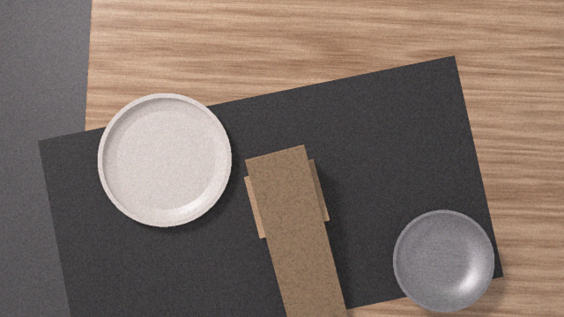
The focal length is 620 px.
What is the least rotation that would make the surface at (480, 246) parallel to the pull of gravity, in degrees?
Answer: 42
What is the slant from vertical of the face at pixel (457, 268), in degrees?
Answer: 90
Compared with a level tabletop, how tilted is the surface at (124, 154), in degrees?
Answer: 0
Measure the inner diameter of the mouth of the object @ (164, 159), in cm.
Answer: 12
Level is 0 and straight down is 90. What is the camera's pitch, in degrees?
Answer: 87
